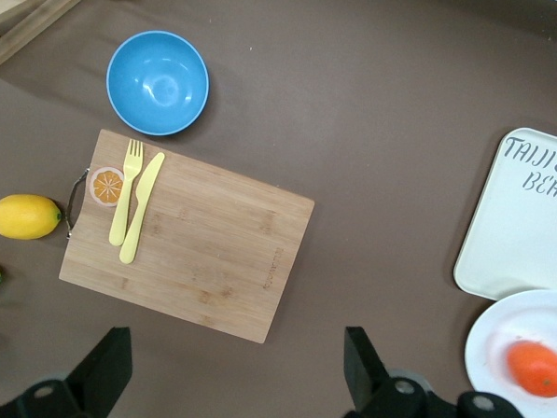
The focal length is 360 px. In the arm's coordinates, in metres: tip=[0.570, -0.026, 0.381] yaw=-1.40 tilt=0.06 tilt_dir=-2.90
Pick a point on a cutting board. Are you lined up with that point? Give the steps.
Cutting board: at (213, 251)
Spot straight below the gripper: (253, 202)
Error right in the image: about -0.062 m
Error up in the image: about -0.073 m
Image right, in the arm's axes = (cos(yaw), sin(yaw)) = (cos(-1.40), sin(-1.40)) = (0.170, -0.985)
Image up, in the arm's axes = (-sin(yaw), cos(yaw)) = (0.985, 0.170)
Move = error right * image right + error up * image up = -0.062 * (0.170, -0.985) + (-0.073) * (0.985, 0.170) = (-0.082, 0.049) m
Target = tip + move = (0.570, -0.026) + (-0.082, 0.049) = (0.488, 0.023) m
Length of the move = sqrt((-0.082)^2 + 0.049^2) = 0.096 m
Lined up (within 0.02 m)? 0.096 >= 0.02, so no
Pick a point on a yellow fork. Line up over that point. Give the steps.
Yellow fork: at (125, 193)
Spot straight below the gripper: (253, 202)
Error right in the image: about -0.187 m
Error up in the image: about 0.018 m
Image right, in the arm's axes = (cos(yaw), sin(yaw)) = (cos(-1.40), sin(-1.40)) = (0.170, -0.985)
Image up, in the arm's axes = (-sin(yaw), cos(yaw)) = (0.985, 0.170)
Move = error right * image right + error up * image up = -0.187 * (0.170, -0.985) + 0.018 * (0.985, 0.170) = (-0.014, 0.187) m
Target = tip + move = (0.570, -0.026) + (-0.014, 0.187) = (0.556, 0.161) m
Length of the move = sqrt((-0.014)^2 + 0.187^2) = 0.188 m
Lined up already (within 0.02 m)? 0.188 >= 0.02, so no
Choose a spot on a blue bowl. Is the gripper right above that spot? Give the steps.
Blue bowl: at (158, 82)
Spot straight below the gripper: (253, 202)
Error right in the image: about -0.133 m
Error up in the image: about 0.176 m
Image right, in the arm's axes = (cos(yaw), sin(yaw)) = (cos(-1.40), sin(-1.40)) = (0.170, -0.985)
Image up, in the arm's axes = (-sin(yaw), cos(yaw)) = (0.985, 0.170)
Move = error right * image right + error up * image up = -0.133 * (0.170, -0.985) + 0.176 * (0.985, 0.170) = (0.151, 0.161) m
Target = tip + move = (0.570, -0.026) + (0.151, 0.161) = (0.721, 0.135) m
Length of the move = sqrt(0.151^2 + 0.161^2) = 0.221 m
Lined up (within 0.02 m)? 0.221 >= 0.02, so no
